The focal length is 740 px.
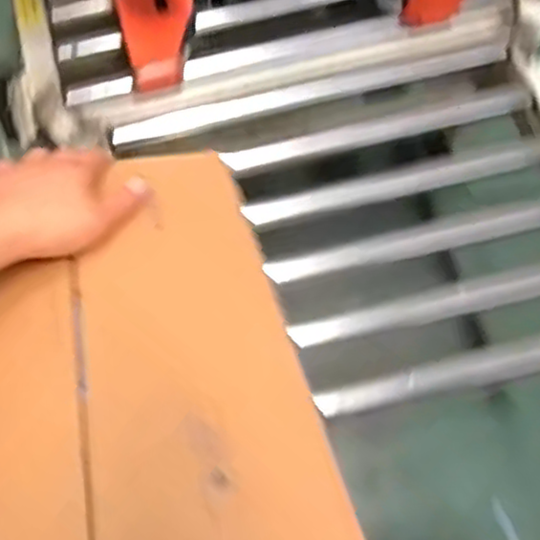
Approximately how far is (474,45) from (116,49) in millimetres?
459

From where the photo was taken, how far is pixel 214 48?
927 millimetres

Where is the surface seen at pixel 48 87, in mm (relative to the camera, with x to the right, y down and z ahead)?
(-284, -233, 903)

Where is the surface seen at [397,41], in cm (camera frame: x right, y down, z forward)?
(16.2, -29.7, 96.5)

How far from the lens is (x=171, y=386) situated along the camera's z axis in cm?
41.1

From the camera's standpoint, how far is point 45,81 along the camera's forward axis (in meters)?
0.90

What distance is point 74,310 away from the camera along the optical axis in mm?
438

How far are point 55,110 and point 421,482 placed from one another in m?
0.83

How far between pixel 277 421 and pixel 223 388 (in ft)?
0.11

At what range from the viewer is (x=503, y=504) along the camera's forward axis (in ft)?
4.30

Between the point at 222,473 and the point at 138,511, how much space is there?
4.5cm

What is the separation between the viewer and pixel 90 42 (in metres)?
0.94

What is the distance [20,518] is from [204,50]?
695 mm

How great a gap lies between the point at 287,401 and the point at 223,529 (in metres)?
0.08

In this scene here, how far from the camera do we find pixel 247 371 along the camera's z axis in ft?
1.39

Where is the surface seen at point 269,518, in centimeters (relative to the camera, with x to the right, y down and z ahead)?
(-0.3, 11.2, 37.2)

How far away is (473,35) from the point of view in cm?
97.1

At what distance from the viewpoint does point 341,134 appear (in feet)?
3.00
